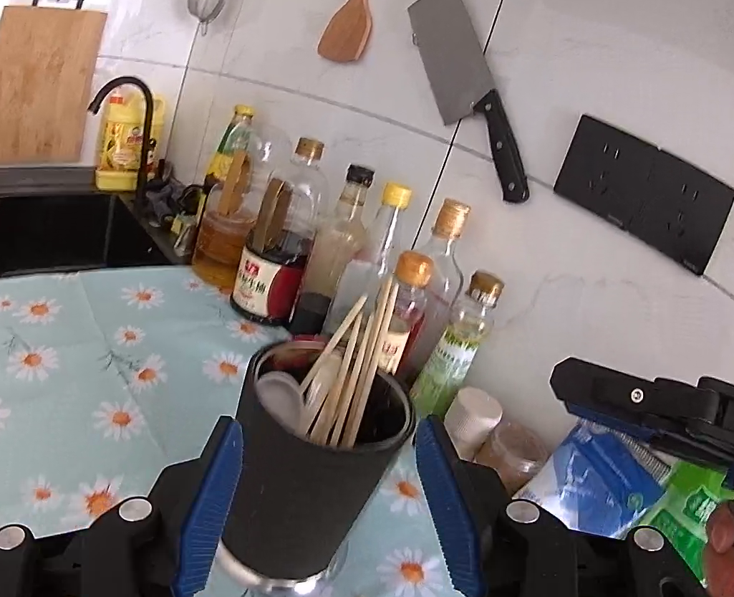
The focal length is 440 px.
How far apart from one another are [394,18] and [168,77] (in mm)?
684

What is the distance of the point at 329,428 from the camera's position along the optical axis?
290 millimetres

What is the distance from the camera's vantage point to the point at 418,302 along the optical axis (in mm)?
436

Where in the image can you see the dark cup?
(315, 481)

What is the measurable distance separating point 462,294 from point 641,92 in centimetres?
29.7

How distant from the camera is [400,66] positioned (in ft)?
1.723

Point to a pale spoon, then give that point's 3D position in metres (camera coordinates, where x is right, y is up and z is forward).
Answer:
(282, 393), at (-0.053, -0.060, 0.273)

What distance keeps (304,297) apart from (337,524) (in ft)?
1.192

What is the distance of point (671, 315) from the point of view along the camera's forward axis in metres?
0.346

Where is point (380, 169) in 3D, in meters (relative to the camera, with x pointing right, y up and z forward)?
(0.019, 0.170, 0.568)

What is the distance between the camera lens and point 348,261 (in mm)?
543

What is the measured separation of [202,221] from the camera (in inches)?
25.87

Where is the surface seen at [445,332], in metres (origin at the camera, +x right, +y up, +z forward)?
(0.082, -0.035, 0.456)

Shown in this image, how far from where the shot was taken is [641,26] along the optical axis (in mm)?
319

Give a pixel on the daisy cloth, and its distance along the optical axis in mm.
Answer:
(42, 382), 357 mm

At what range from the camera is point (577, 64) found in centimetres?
37.6

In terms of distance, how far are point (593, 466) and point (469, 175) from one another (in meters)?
0.337

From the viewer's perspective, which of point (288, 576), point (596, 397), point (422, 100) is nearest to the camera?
point (596, 397)

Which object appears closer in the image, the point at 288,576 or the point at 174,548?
the point at 174,548
